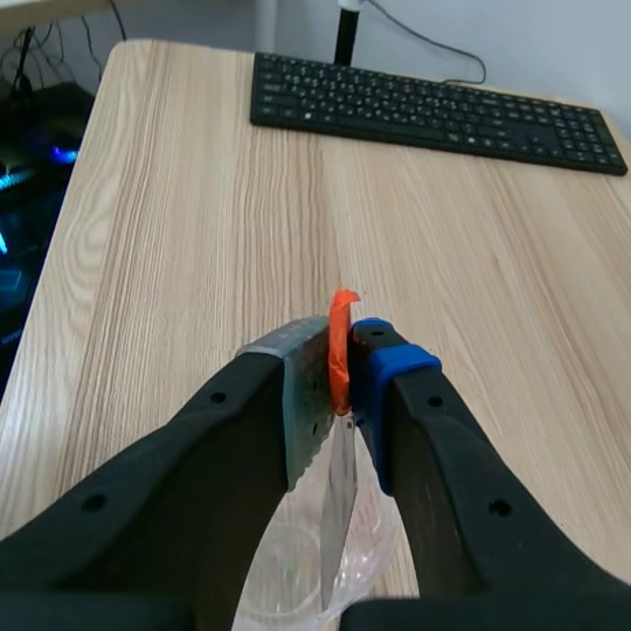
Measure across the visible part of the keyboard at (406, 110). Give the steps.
True size ≈ 40.9 cm
Edges: (252, 88), (614, 140)
Apparent size = √((614 − 252)² + (140 − 88)²) = 366 px
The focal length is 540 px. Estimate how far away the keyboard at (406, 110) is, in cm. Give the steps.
Depth = focal length × true size ÷ apparent size = 540 × 40.9 ÷ 366 = 60.3 cm
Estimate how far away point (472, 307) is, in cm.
42.0
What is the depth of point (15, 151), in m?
0.772
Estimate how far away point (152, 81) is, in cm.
51.7
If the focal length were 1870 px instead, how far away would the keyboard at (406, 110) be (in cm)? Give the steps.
Depth = focal length × true size ÷ apparent size = 1870 × 40.9 ÷ 366 = 209.0 cm
